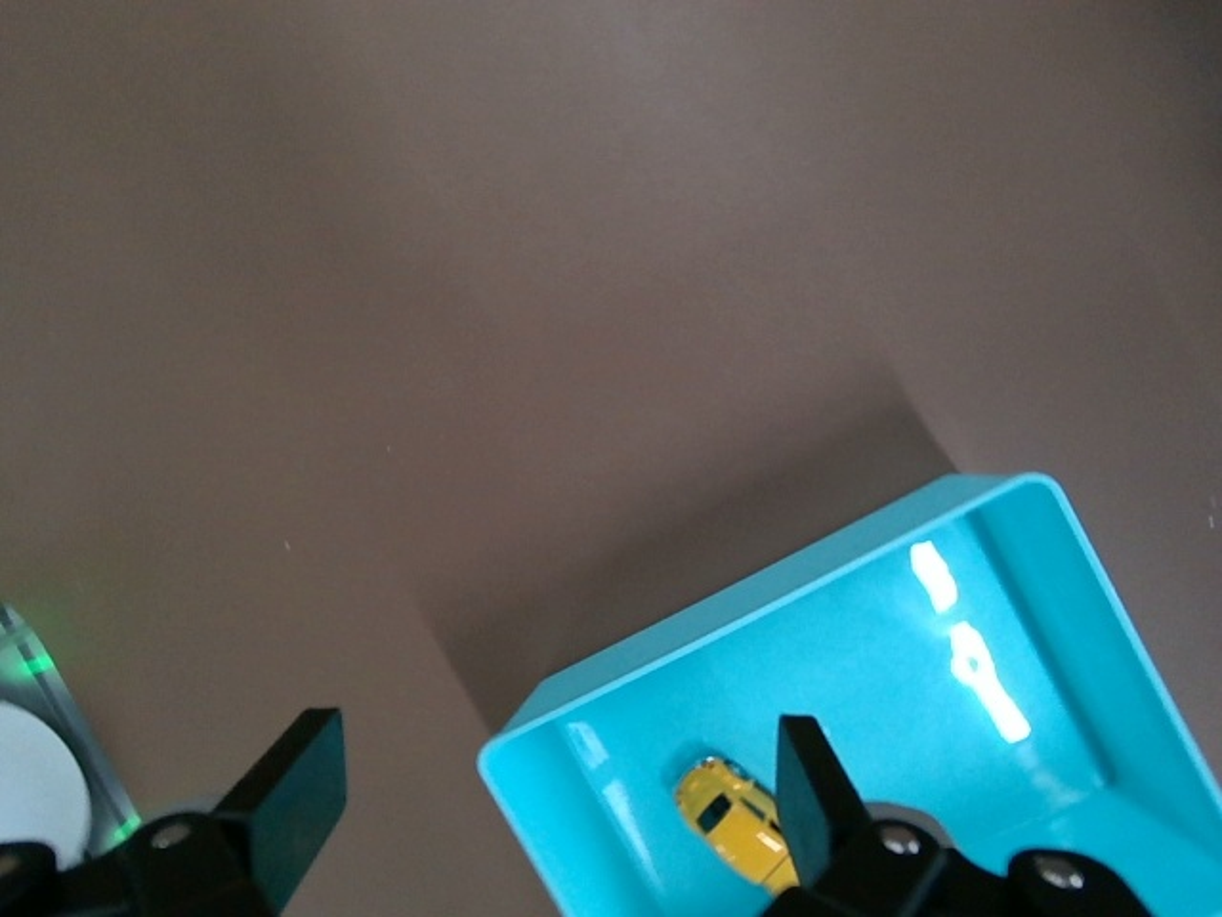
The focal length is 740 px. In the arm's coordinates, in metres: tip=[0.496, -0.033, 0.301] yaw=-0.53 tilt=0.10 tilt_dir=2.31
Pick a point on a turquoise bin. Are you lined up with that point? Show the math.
Turquoise bin: pixel (957, 640)
Going straight down, the gripper lands at: (639, 514)
Offset right in the image ~ 0.196 m
Offset up in the image ~ -0.078 m
Image right, in the arm's axes = (cos(yaw), sin(yaw)) = (cos(-0.53), sin(-0.53)) = (0.863, -0.506)
Image up, in the arm's axes = (-sin(yaw), cos(yaw)) = (0.506, 0.863)
Move = offset right * image right + offset up * image up = 0.196 * (0.863, -0.506) + (-0.078) * (0.506, 0.863) = (0.130, -0.166) m
Goal = tip + move = (0.496, -0.033) + (0.130, -0.166) = (0.626, -0.199) m
Length of the move = sqrt(0.130**2 + (-0.166)**2) = 0.211 m
Lined up (within 0.02 m)? 0.211 >= 0.02, so no
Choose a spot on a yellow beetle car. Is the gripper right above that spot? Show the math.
Yellow beetle car: pixel (722, 803)
Going straight down, the gripper lands at: (639, 514)
Offset right in the image ~ 0.051 m
Offset up in the image ~ -0.170 m
Image right, in the arm's axes = (cos(yaw), sin(yaw)) = (cos(-0.53), sin(-0.53)) = (0.863, -0.506)
Image up, in the arm's axes = (-sin(yaw), cos(yaw)) = (0.506, 0.863)
Move = offset right * image right + offset up * image up = 0.051 * (0.863, -0.506) + (-0.170) * (0.506, 0.863) = (-0.042, -0.173) m
Goal = tip + move = (0.496, -0.033) + (-0.042, -0.173) = (0.454, -0.206) m
Length of the move = sqrt((-0.042)**2 + (-0.173)**2) = 0.178 m
Lined up (within 0.02 m)? 0.178 >= 0.02, so no
